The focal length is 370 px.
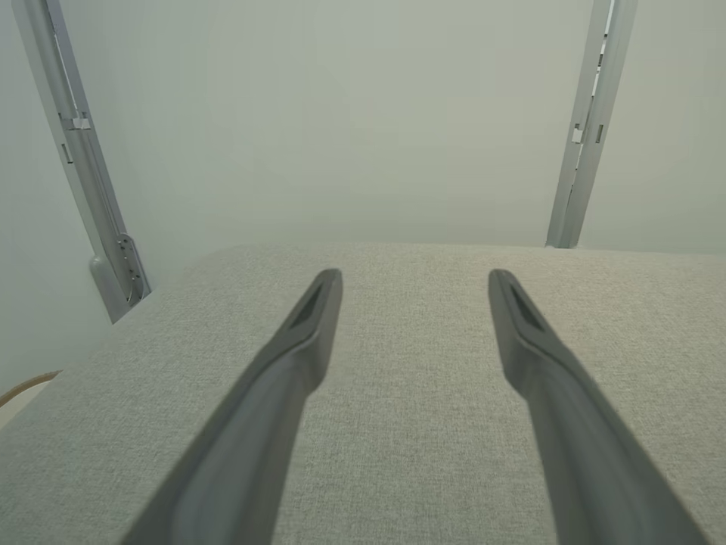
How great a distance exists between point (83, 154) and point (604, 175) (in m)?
1.05

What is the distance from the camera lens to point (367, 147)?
0.74 m

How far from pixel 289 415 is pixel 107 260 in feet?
2.95

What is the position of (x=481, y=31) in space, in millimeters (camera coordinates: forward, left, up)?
(619, -209, 429)

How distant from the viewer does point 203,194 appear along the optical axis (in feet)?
2.75

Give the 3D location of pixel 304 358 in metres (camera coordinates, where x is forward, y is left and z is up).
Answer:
(0.081, 0.012, -0.018)

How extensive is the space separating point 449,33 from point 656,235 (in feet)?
2.02

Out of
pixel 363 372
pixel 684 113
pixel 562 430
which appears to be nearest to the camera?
pixel 562 430

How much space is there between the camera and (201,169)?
811 mm

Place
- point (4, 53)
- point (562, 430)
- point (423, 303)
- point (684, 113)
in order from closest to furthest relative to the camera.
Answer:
1. point (562, 430)
2. point (423, 303)
3. point (4, 53)
4. point (684, 113)

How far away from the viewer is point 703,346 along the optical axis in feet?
0.96

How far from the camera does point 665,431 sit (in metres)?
0.23

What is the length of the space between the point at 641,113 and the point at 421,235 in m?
0.49

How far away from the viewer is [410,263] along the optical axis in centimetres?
45.7

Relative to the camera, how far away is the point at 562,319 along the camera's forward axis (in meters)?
0.34

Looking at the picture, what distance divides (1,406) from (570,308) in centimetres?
80.3

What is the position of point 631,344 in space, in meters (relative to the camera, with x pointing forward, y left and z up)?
(0.302, -0.235, -0.063)

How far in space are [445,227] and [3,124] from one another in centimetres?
77.9

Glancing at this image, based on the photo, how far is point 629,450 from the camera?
57 millimetres

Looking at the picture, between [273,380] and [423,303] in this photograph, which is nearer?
[273,380]

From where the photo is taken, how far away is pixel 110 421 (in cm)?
28.0

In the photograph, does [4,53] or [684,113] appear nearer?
[4,53]

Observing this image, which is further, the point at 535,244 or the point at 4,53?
the point at 535,244
